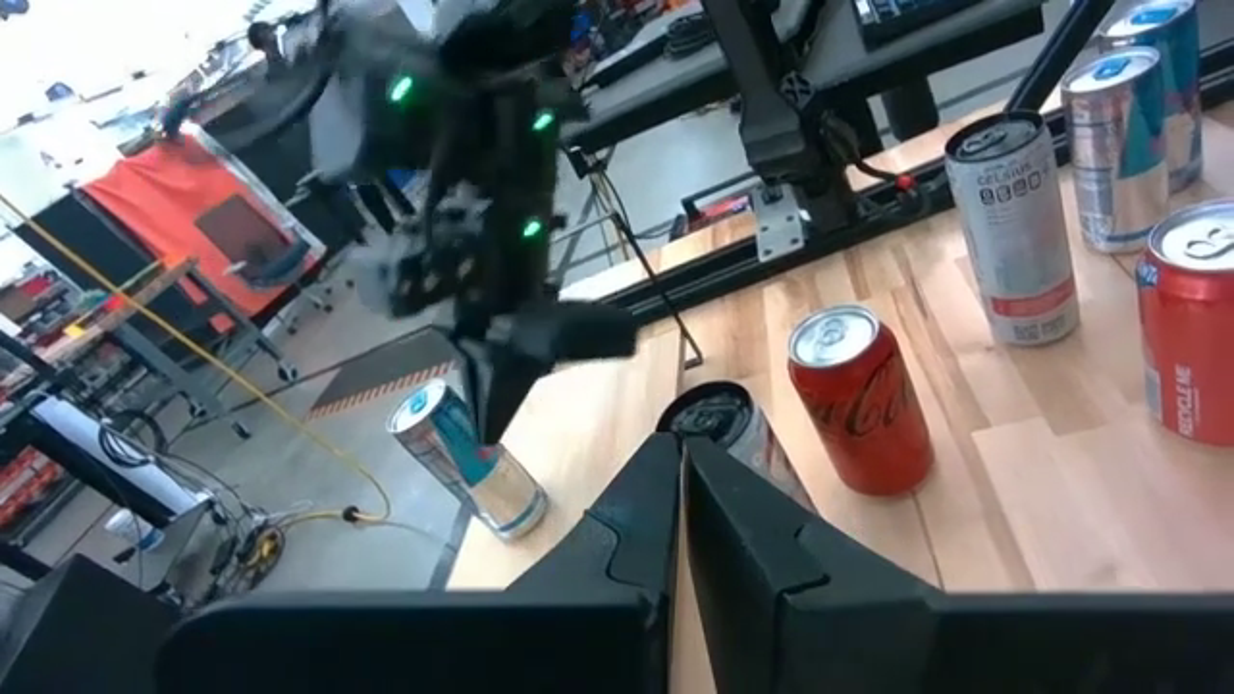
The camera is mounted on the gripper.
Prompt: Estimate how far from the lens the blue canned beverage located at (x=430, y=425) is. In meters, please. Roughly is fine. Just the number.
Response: 0.43

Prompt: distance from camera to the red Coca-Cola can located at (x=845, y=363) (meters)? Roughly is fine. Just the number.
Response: 0.35

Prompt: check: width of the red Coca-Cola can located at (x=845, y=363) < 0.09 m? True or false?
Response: true

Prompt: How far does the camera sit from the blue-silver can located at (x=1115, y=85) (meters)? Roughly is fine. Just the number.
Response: 0.40

